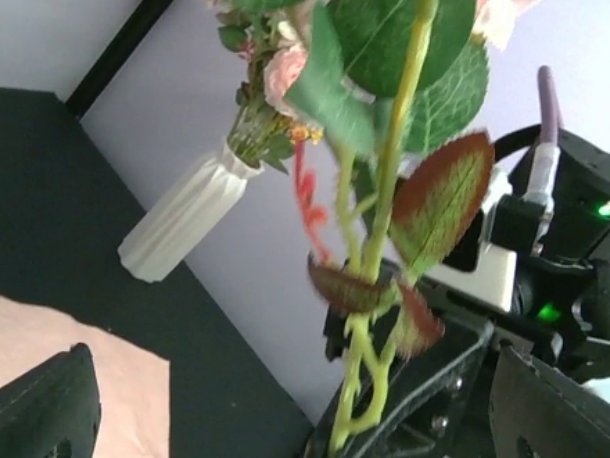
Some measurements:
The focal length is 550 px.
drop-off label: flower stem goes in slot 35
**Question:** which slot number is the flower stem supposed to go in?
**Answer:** it should go in slot 35.

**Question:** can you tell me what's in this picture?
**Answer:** a leafy artificial-looking stem is up close in front of a dark table with a white vase of flowers and a pale pink sheet on it, with black robot-like equipment on the right.

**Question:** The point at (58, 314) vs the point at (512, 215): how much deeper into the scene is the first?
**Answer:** 42.5 centimetres.

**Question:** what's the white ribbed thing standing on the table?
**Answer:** it's a vase with flowers in it.

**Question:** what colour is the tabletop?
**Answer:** the tabletop is black.

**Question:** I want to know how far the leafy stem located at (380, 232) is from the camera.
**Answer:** 13.6 centimetres.

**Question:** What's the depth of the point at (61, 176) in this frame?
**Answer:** 79.8 centimetres.

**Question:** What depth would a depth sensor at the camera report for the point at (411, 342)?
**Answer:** 13.3 centimetres.

